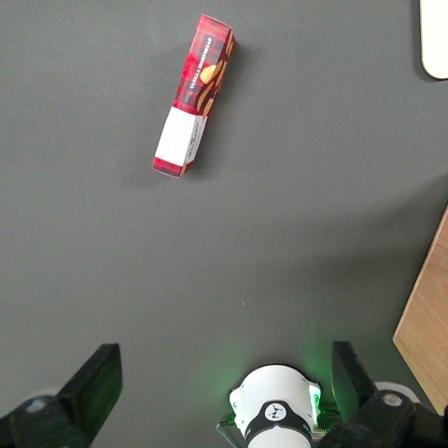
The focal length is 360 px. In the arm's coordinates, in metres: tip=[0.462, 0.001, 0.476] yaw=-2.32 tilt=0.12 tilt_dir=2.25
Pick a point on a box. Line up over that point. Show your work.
Box: pixel (214, 41)
Spot straight below the gripper: (246, 180)
Offset right in the picture ≈ -0.037 m
Offset up in the picture ≈ 0.197 m
Picture right, in the arm's axes = (cos(yaw), sin(yaw)) = (cos(-2.32), sin(-2.32)) = (-0.681, -0.732)
Picture up, in the arm's axes = (-sin(yaw), cos(yaw)) = (0.732, -0.681)
Move = offset right × picture right + offset up × picture up = -0.037 × (-0.681, -0.732) + 0.197 × (0.732, -0.681) = (0.169, -0.107) m
Goal = tip + move = (0.462, 0.001) + (0.169, -0.107) = (0.631, -0.106) m
Distance to move = √(0.169² + (-0.107)²) = 0.200 m
Lined up before the move (within 0.02 m)? 0.200 ≥ 0.02, so no
